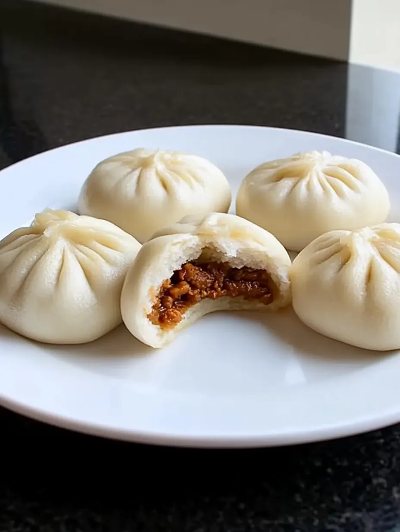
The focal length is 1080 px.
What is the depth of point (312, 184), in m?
0.57
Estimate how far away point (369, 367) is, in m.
0.48
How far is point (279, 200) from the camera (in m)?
0.57
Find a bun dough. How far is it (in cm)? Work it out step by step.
Location: (207, 248)
Opposite edges: (121, 300), (277, 241)
Span in pixels = √((277 - 121)² + (300 - 241)²) = 167 px
Actual span ≈ 8.0 cm
Depth = focal length · actual span / span in pixels = 1080 · 8.0 / 167 = 51.7 cm
